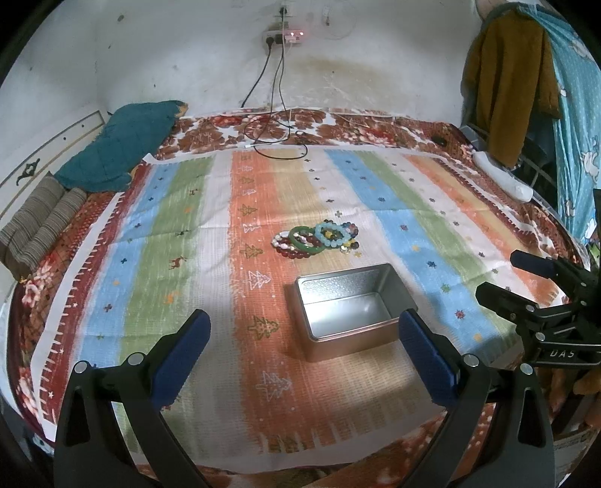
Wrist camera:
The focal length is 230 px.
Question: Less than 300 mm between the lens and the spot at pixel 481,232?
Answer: no

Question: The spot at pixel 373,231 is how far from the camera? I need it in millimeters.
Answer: 466

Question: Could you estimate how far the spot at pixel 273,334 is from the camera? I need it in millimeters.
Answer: 289

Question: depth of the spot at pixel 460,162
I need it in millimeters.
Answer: 914

